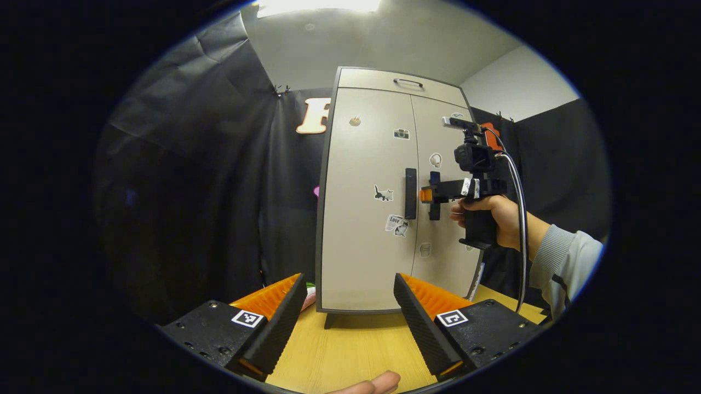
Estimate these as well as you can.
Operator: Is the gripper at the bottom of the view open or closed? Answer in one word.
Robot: Open
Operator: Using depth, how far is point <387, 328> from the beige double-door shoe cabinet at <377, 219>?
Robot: 453 mm
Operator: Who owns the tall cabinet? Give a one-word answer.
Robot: Unknown
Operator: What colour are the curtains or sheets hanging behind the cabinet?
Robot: They are black.
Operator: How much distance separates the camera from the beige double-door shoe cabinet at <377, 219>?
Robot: 432 mm
